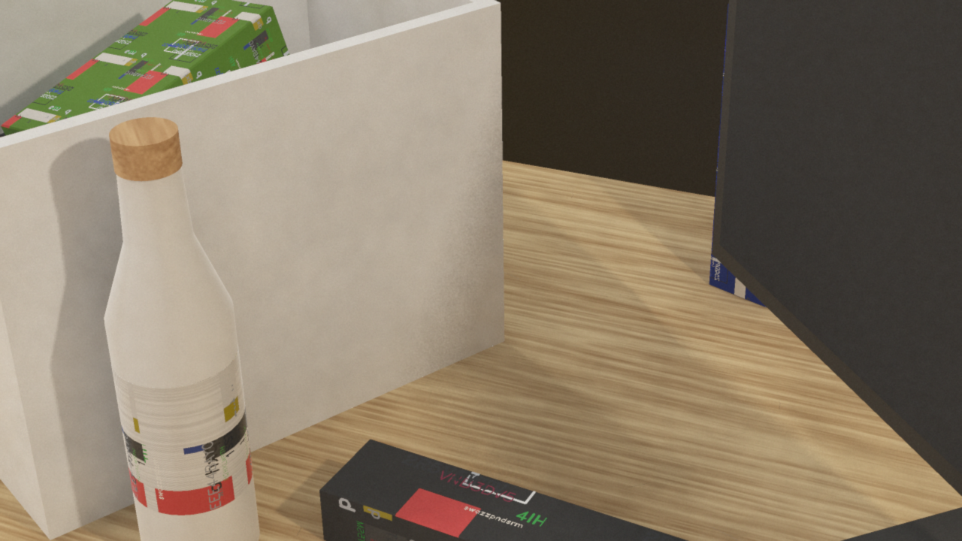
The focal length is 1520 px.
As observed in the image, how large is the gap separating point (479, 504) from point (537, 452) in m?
0.098

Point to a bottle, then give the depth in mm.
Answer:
(175, 355), 693 mm

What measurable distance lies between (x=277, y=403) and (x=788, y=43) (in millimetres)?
338

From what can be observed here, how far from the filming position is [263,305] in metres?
0.812

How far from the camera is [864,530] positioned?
0.781 m

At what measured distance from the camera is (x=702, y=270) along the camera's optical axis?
101.3 cm

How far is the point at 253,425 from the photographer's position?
841 mm

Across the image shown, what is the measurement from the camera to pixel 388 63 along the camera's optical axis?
80.0 cm

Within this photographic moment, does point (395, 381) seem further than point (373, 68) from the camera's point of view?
Yes

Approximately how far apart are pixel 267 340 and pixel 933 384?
13.72 inches

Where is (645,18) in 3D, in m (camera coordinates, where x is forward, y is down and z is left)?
(1.373, -0.228, -0.148)

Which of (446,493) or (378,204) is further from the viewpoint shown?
(378,204)

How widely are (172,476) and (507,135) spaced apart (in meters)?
0.817

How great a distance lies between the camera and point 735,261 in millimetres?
851

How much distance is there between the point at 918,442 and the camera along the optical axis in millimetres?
709

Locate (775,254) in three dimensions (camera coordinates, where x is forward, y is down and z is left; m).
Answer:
(0.804, -0.009, -0.156)

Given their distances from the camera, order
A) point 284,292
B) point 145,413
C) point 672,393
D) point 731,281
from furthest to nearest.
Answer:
point 731,281
point 672,393
point 284,292
point 145,413

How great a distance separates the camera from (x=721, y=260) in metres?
0.867
